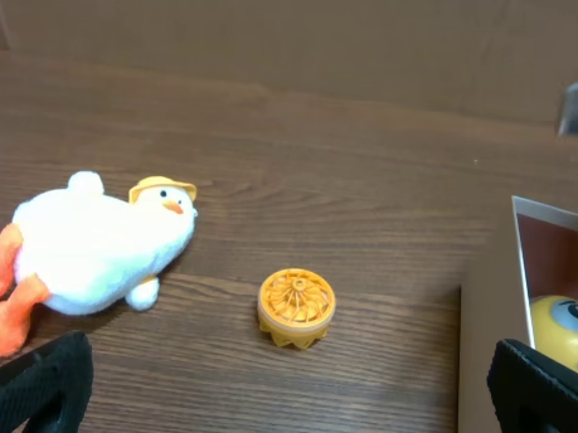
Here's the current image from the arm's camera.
Prompt: Would a sideways shift to the camera's left take the gripper away from or toward the yellow-and-blue ball?
Response: Away from

Prompt: If an outpainting tool extended the scene outward past the yellow-and-blue ball, away from the white plush duck, which border would grow, left or right?
Response: Right

Prompt: If the photo were read like a map with north at the top, which of the yellow-and-blue ball or the white plush duck would be further north?
Response: The white plush duck

Prompt: When the white plush duck is spotted after the round yellow lattice toy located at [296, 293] during a straight side-to-side glance across the photo, toward which side, right or left, is the glance moving?
Response: Left

